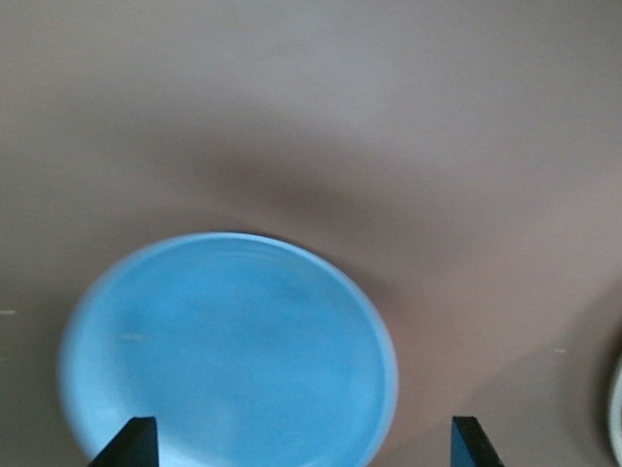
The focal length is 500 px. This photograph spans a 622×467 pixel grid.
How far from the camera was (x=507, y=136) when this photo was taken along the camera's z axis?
29.8cm

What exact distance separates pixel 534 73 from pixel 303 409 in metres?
0.260

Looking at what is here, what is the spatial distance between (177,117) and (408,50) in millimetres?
139

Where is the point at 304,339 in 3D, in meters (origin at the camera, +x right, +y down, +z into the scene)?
(-0.004, 0.069, 0.323)

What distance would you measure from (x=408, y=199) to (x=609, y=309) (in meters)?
0.163

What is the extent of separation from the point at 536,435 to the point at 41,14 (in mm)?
418

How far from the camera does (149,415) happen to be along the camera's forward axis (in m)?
0.337

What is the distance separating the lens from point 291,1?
27.8 cm

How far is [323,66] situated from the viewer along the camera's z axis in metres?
0.287

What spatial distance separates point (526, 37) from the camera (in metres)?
0.283

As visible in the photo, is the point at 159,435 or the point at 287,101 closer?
the point at 287,101

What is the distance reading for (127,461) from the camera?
0.131 meters

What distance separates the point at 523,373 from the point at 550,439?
6.2cm

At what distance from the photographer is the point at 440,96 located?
11.47 inches

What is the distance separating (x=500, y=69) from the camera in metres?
0.288

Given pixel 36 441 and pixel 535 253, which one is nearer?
pixel 535 253

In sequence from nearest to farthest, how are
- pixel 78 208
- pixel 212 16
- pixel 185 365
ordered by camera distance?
pixel 212 16
pixel 78 208
pixel 185 365

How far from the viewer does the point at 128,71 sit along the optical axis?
28.7 centimetres

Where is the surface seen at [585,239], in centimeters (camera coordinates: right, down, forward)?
(18.0, 0.4, 31.5)

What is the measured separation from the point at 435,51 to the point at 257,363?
224 millimetres

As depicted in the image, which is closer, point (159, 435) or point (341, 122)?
point (341, 122)

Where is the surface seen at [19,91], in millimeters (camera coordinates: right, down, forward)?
(-164, -80, 289)

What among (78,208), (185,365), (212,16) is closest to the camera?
(212,16)
